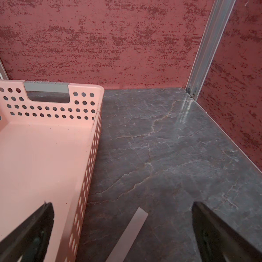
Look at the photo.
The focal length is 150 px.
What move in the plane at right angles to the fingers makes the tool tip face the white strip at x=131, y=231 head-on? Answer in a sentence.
Jog 8 mm right and 94 mm down.
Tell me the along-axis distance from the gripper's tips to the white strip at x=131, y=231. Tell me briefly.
45 mm from the fingertips.
